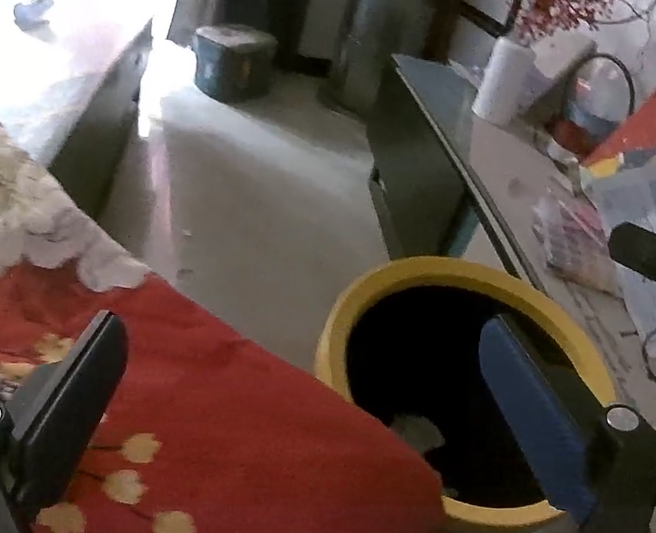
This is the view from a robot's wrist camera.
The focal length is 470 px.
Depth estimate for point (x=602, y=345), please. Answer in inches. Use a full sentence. Point (x=602, y=345) lies at roughly 20.7 inches from the camera.
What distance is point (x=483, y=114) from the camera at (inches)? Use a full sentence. The estimated depth of point (x=483, y=114) from the camera is 39.6 inches.
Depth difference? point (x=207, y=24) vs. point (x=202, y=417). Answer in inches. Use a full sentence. Relative to the camera, point (x=207, y=24) is deeper than point (x=202, y=417) by 60.7 inches.
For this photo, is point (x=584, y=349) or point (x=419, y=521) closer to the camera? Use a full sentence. Comparing point (x=584, y=349) with point (x=419, y=521), the nearer to the camera is point (x=419, y=521).
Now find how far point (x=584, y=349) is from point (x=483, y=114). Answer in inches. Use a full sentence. The distance of point (x=483, y=114) from point (x=584, y=349) is about 29.6 inches.
